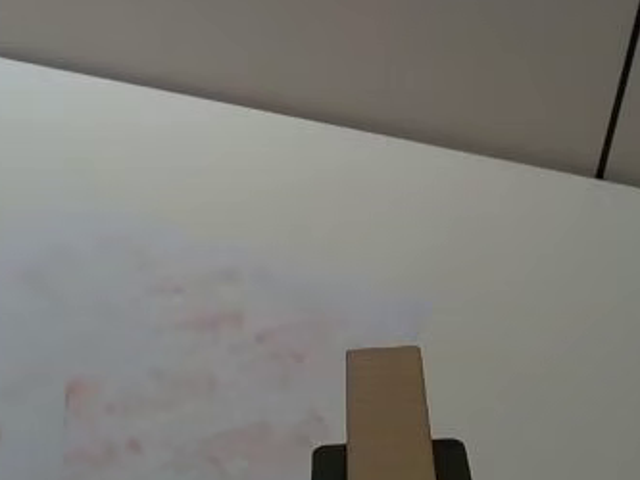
Q1. Compute the depth of the spot at (147, 208) in camera coordinates. I need it in centimetres. Format: JSON
A1. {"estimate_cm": 41.3}

Q2. Compute the depth of the spot at (323, 471) in camera coordinates. I need it in centimetres. Format: JSON
A2. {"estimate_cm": 16.4}

Q3. Compute the depth of the spot at (141, 273) in camera coordinates. I need it in centimetres. Format: JSON
A3. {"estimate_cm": 36.6}

Q4. Compute the depth of the spot at (406, 8) in camera coordinates. I need it in centimetres. Format: JSON
A4. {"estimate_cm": 44.4}

